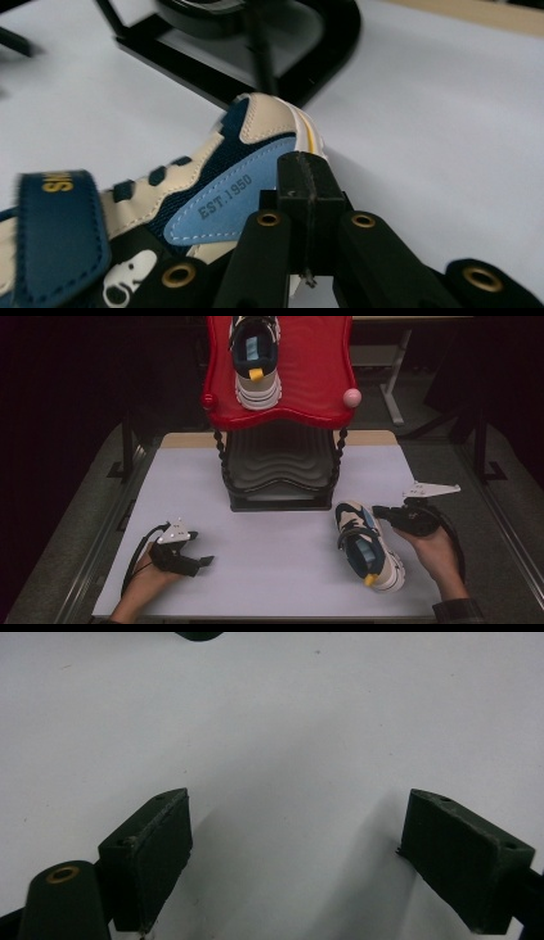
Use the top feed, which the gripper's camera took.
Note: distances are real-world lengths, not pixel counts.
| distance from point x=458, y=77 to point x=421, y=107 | 5 centimetres |
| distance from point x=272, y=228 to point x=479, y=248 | 16 centimetres |
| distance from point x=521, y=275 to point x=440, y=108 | 12 centimetres |
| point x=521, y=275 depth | 15 centimetres |
